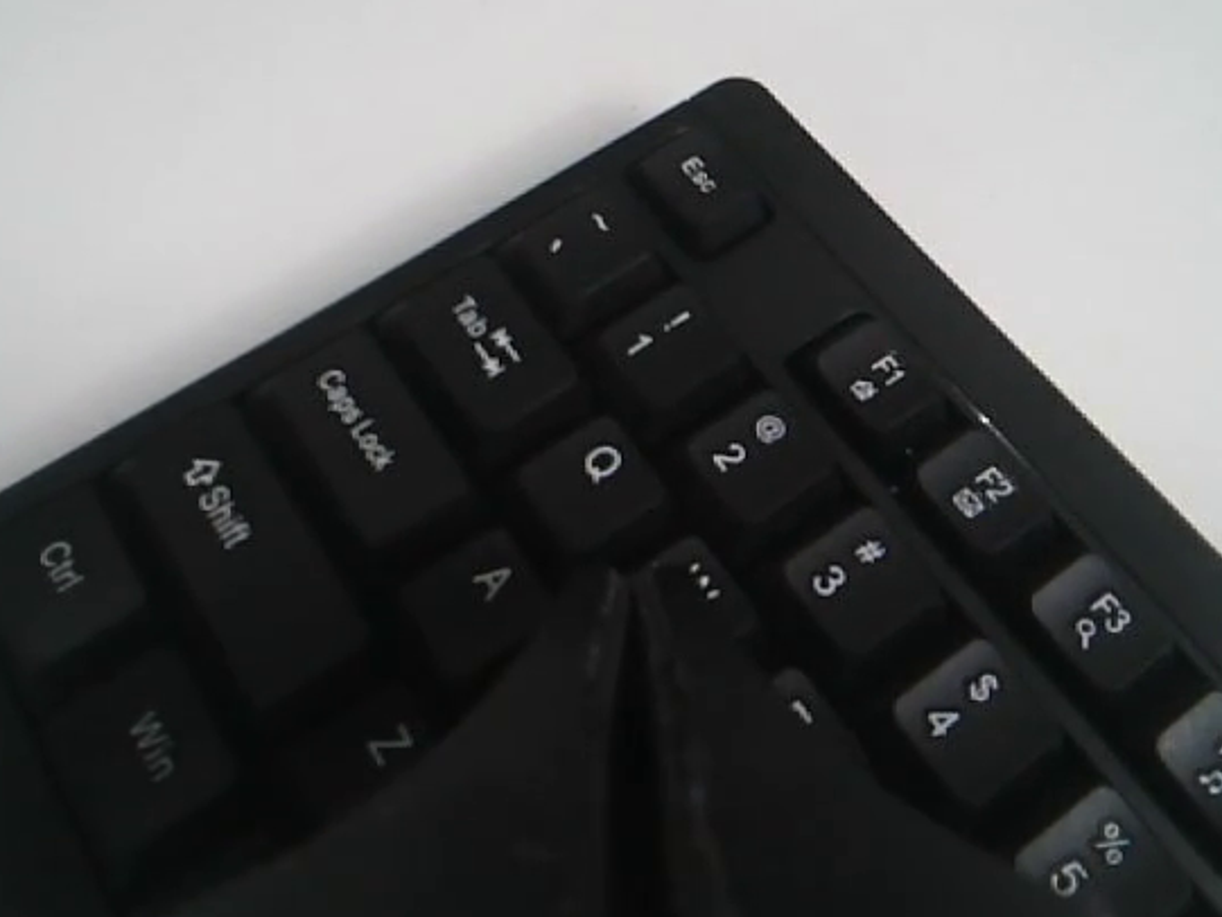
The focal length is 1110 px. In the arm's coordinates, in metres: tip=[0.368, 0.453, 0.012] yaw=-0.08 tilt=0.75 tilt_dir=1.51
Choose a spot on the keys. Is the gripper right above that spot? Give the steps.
Keys: at (346, 441)
Spot straight below the gripper: (625, 728)
Gap right in the image ≈ -0.035 m
Gap up in the image ≈ 0.032 m
Image right, in the arm's axes = (cos(yaw), sin(yaw)) = (cos(-0.08), sin(-0.08)) = (0.997, -0.080)
Image up, in the arm's axes = (-sin(yaw), cos(yaw)) = (0.080, 0.997)
Move = gap right × image right + gap up × image up = -0.035 × (0.997, -0.080) + 0.032 × (0.080, 0.997) = (-0.032, 0.035) m
New position = tip + move = (0.368, 0.453) + (-0.032, 0.035) = (0.336, 0.488) m
Distance to move = √((-0.032)² + 0.035²) = 0.047 m
Lined up (within 0.02 m)? 0.047 ≥ 0.02, so no
